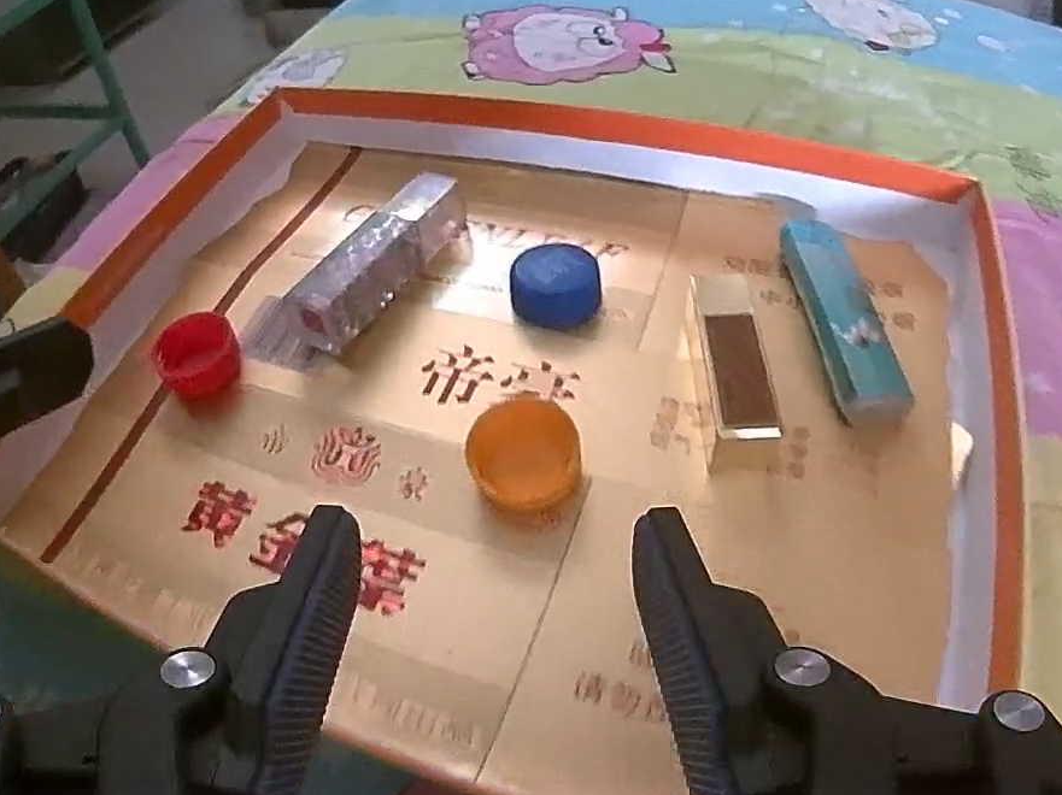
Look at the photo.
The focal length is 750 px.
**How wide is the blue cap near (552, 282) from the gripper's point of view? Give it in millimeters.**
29 mm

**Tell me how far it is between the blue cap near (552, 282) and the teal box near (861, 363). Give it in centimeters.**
9.8 cm

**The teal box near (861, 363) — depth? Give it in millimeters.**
201 mm

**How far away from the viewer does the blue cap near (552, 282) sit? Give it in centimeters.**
23.4 cm

